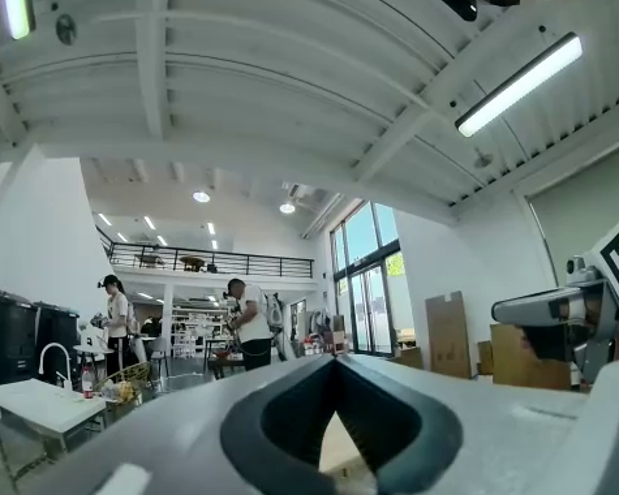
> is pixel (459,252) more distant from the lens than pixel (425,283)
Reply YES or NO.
NO.
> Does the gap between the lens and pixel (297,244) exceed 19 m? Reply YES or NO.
NO.
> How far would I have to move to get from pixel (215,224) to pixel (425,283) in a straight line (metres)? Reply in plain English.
It comes to 7.06 m.
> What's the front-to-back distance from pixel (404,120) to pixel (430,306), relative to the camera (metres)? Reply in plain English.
Pixel (430,306) is farther by 1.41 m.
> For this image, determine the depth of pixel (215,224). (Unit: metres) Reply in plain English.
The depth is 7.18 m.
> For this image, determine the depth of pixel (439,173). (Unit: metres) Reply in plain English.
Somewhere near 2.02 m.
